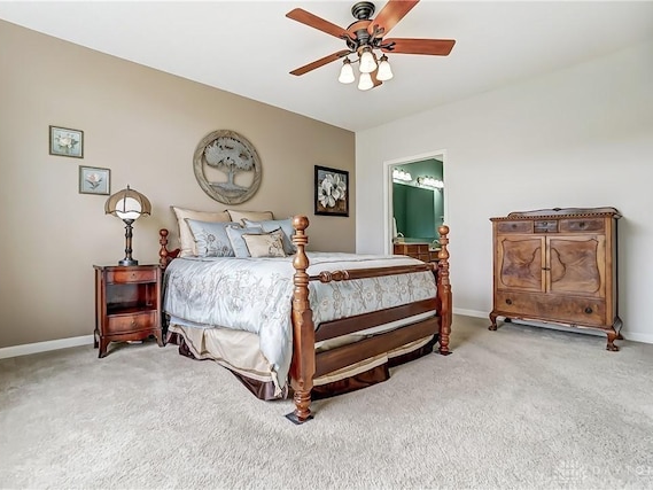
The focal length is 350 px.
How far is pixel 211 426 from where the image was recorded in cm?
170

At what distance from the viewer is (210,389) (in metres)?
2.14

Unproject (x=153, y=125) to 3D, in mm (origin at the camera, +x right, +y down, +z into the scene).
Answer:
(-1756, -1207, 3517)

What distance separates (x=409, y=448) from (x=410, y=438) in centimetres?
8

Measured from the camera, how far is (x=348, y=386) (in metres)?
2.13

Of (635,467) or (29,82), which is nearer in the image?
(635,467)

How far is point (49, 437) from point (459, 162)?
4574 millimetres

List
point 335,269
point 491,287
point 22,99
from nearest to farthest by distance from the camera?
point 335,269, point 22,99, point 491,287

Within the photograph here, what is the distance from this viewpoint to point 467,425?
1.74 meters

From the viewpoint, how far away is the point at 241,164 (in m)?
4.21

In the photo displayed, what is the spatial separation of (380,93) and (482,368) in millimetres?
3182

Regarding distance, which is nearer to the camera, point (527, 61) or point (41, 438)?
point (41, 438)

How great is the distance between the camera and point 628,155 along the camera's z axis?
3389mm

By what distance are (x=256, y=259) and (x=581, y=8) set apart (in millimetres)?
3077

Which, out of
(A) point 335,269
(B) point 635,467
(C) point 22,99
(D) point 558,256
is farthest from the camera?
(D) point 558,256

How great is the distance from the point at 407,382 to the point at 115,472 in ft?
5.34

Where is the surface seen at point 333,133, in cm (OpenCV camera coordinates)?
(10, -169, 538)

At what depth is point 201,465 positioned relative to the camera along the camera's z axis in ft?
4.58

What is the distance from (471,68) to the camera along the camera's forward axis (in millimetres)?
3625

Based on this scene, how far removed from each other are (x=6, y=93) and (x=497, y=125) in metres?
4.77

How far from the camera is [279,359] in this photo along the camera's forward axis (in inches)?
71.2

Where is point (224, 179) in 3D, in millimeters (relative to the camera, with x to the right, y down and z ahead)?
(-1193, -761, 4078)
